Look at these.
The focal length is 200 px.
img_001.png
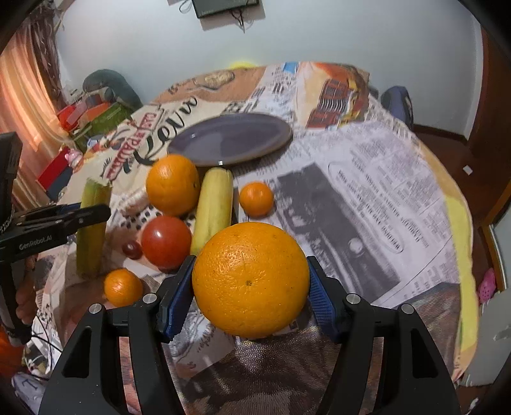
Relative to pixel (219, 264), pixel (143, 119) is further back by 35 cm.
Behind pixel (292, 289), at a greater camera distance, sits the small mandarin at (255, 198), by 10 cm.
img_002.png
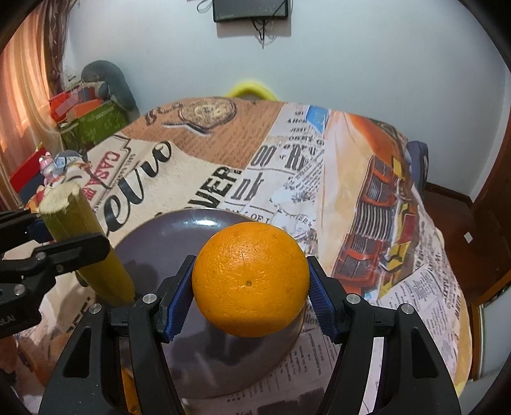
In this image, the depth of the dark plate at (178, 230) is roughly 21 cm.
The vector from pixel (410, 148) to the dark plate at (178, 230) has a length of 127 cm.
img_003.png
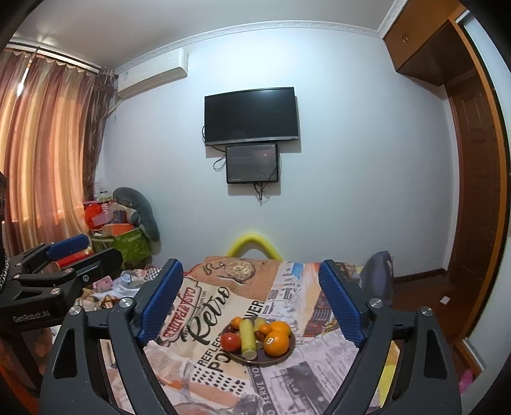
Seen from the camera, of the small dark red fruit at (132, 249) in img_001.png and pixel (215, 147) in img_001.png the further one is pixel (215, 147) in img_001.png.
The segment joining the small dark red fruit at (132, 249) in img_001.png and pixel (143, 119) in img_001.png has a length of 43 cm.
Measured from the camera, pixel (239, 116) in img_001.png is 34 cm away.
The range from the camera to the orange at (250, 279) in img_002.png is 8 cm.
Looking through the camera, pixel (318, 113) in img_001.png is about 31 cm away.
